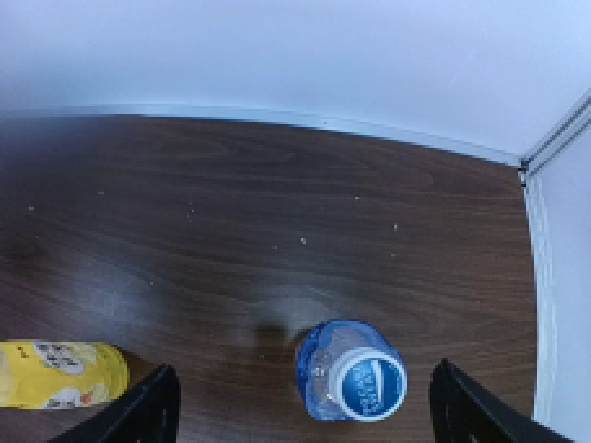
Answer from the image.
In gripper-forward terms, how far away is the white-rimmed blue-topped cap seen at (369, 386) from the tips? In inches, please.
0.4

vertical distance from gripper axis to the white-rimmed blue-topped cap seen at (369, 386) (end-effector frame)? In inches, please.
down 0.6

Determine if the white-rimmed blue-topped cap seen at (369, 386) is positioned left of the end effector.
no

